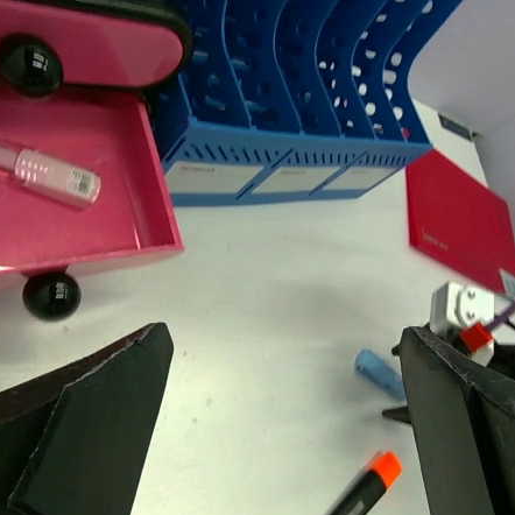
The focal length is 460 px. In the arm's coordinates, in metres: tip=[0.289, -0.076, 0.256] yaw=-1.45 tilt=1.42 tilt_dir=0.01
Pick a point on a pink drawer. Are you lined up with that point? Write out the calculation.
Pink drawer: pixel (64, 227)
Where the gripper would land if it went straight down: (82, 437)
Error right in the picture ≈ -0.056 m
Error up in the picture ≈ 0.114 m
Picture right, in the arm's axes = (cos(yaw), sin(yaw)) = (cos(-1.45), sin(-1.45)) = (0.121, -0.993)
Picture up, in the arm's axes = (-sin(yaw), cos(yaw)) = (0.993, 0.121)
Move = error right × picture right + error up × picture up = -0.056 × (0.121, -0.993) + 0.114 × (0.993, 0.121) = (0.106, 0.069) m
New position = tip + move = (0.289, -0.076) + (0.106, 0.069) = (0.395, -0.007) m
Distance to move = √(0.106² + 0.069²) = 0.126 m
Lined up (within 0.02 m)? 0.126 ≥ 0.02, so no
